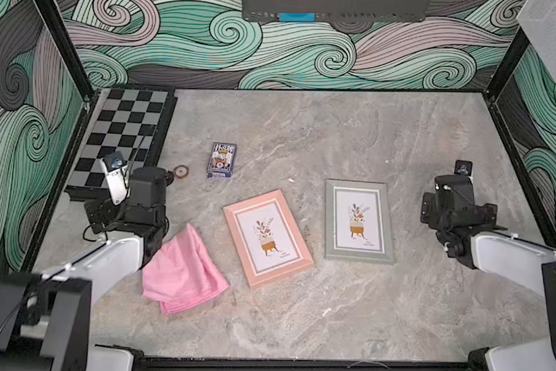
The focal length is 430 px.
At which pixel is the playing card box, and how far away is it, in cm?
(220, 165), 105.1 cm
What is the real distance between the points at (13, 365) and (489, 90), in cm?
127.6
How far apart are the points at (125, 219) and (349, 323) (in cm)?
47.4
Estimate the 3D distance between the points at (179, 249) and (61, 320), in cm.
47.4
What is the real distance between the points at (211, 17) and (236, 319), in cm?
71.6
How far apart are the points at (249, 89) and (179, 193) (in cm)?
39.5
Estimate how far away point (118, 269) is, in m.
0.581
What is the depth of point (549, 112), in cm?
104.2
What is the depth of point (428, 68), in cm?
122.6
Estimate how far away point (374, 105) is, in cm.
121.3
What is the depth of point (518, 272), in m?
0.566
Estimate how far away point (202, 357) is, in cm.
80.4
